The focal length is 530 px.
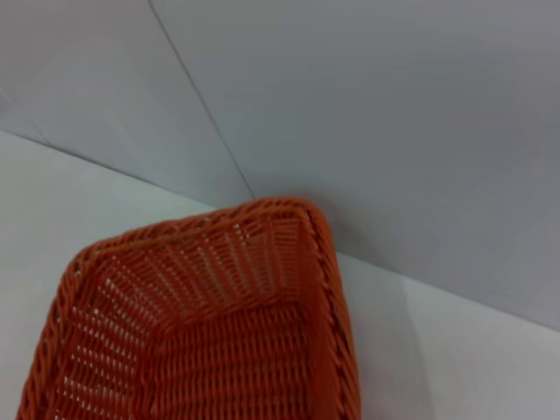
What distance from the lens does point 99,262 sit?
399 mm

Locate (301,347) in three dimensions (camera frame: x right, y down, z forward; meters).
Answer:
(0.012, 0.104, 0.403)

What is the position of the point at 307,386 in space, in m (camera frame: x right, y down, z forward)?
(0.016, 0.126, 0.383)

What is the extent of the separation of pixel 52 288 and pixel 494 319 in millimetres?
416

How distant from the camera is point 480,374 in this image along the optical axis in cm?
35.9

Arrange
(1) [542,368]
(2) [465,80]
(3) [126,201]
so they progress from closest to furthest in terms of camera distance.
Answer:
(2) [465,80], (1) [542,368], (3) [126,201]

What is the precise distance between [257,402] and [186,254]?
0.120m

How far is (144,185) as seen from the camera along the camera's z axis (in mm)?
592

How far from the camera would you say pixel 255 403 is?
385mm

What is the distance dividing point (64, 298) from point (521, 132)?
314 millimetres

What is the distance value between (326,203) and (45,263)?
13.25 inches

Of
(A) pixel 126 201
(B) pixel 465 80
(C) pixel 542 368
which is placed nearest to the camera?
(B) pixel 465 80

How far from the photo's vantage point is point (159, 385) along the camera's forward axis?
0.422 m

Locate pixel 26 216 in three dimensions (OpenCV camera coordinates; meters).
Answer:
(-0.305, 0.006, 0.629)

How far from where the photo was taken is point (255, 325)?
431 millimetres

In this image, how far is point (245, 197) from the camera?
47.3 cm

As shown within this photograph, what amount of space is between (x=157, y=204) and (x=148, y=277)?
0.163 m

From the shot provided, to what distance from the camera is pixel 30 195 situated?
654mm

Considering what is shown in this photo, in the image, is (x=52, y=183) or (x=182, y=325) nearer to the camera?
(x=182, y=325)

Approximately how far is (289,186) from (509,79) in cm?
20.8

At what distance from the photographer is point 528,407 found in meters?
0.337

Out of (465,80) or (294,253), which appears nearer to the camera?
(465,80)

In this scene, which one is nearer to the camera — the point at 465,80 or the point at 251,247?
the point at 465,80
